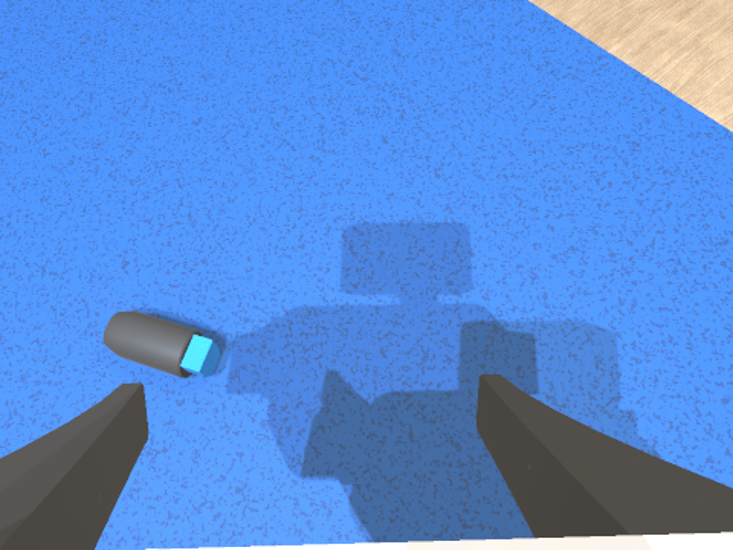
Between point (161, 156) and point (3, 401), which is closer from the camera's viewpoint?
point (3, 401)

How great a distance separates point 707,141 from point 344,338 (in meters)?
0.187

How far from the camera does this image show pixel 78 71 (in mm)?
266

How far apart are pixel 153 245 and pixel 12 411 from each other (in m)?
0.088

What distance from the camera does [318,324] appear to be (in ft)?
0.680

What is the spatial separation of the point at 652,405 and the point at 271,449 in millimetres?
141

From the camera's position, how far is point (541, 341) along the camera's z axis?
0.205m

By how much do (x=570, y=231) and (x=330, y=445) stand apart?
134 millimetres

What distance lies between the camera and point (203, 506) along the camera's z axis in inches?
7.04

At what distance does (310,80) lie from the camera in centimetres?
26.2

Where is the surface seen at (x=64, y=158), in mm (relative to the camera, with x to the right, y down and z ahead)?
(-152, -59, 242)

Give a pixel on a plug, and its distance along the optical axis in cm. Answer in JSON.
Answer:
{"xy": [161, 344], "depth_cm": 18.3}

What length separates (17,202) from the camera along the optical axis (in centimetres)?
23.2

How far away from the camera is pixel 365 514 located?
17.9cm

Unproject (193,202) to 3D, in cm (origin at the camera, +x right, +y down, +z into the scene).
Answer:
(-8.1, -3.4, 23.2)

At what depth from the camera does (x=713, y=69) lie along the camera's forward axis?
1275 millimetres
